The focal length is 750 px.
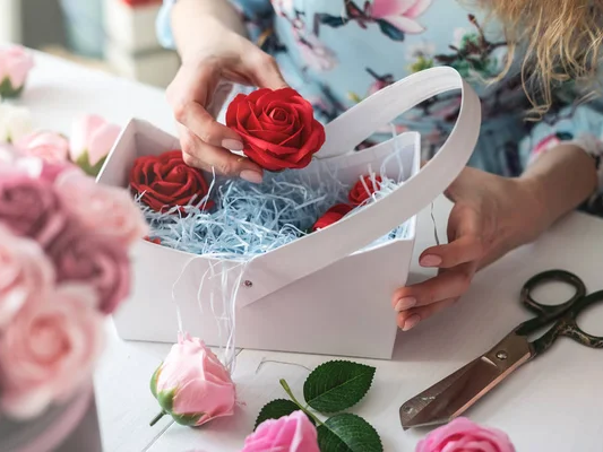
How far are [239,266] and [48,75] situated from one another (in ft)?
1.68

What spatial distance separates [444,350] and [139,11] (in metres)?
1.20

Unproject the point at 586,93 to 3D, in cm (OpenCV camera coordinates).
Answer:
(29, -14, 76)

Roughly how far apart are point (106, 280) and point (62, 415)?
5cm

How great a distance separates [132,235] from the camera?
10.4 inches

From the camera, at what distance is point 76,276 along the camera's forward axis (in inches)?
9.7

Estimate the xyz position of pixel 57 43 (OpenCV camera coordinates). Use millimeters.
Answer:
(-587, -439, 1796)

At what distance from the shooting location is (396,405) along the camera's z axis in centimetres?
50

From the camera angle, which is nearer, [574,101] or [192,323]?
[192,323]

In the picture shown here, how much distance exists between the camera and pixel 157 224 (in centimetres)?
54

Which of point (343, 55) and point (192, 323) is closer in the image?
point (192, 323)

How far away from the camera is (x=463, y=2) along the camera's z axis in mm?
714

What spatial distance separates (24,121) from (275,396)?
14.5 inches

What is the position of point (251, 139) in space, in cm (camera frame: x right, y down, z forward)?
(-3, -6, 50)

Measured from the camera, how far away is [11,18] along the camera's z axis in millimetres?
1662

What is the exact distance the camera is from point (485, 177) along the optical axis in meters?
0.65

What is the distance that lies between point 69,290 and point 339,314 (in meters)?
0.30

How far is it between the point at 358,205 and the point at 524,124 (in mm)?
382

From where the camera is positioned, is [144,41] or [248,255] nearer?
[248,255]

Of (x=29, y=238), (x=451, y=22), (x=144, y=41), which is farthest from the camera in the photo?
(x=144, y=41)

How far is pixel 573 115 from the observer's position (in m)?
0.78

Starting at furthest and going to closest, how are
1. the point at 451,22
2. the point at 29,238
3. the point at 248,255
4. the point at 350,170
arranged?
1. the point at 451,22
2. the point at 350,170
3. the point at 248,255
4. the point at 29,238

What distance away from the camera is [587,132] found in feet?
2.54
